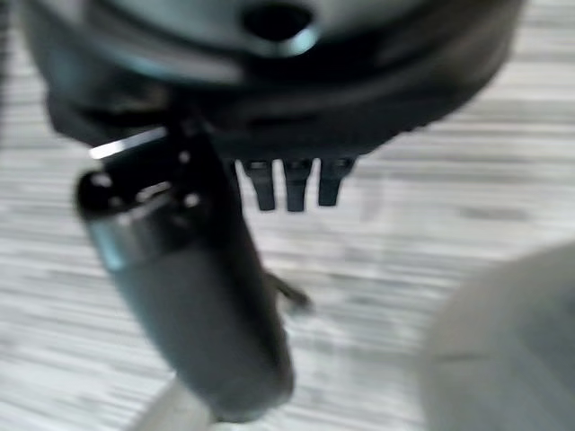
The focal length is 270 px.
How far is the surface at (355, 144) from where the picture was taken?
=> 7 centimeters
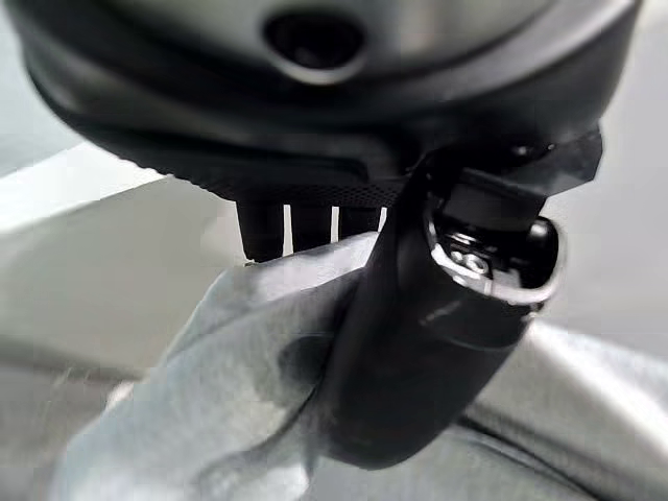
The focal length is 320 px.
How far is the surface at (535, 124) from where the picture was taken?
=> 6 centimeters
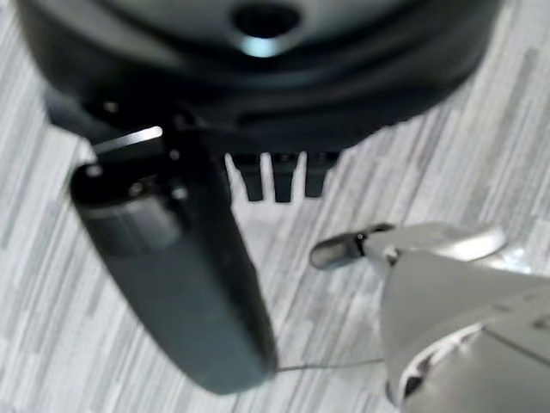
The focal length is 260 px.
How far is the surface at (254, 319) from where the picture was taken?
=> 8 centimeters
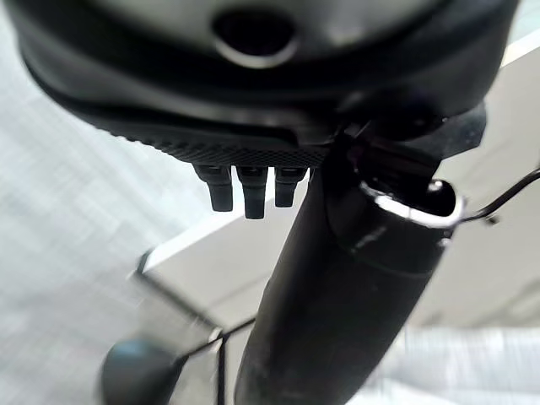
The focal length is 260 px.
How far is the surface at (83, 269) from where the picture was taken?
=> 69 centimeters
